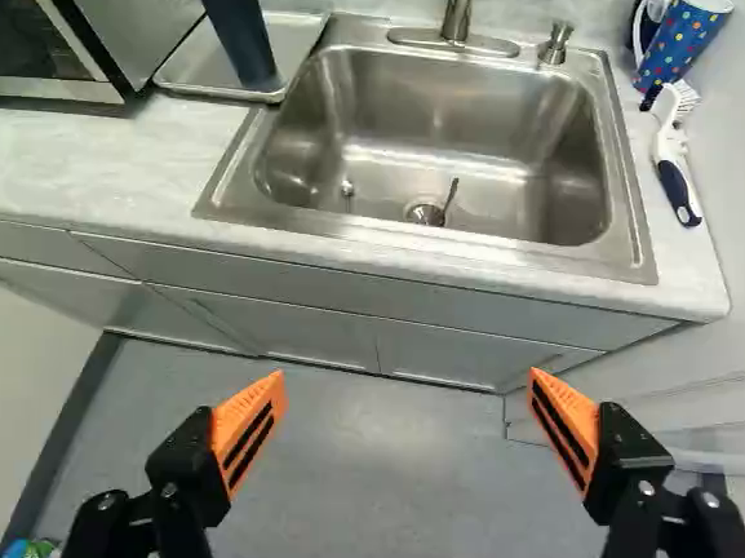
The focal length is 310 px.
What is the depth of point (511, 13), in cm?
56.8
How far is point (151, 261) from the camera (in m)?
0.481
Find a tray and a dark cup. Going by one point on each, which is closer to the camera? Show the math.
Tray: at (292, 39), depth ≈ 54.2 cm
Dark cup: at (239, 34), depth ≈ 41.6 cm
Comparison: 41.6 < 54.2
Answer: dark cup
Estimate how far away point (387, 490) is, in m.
0.931
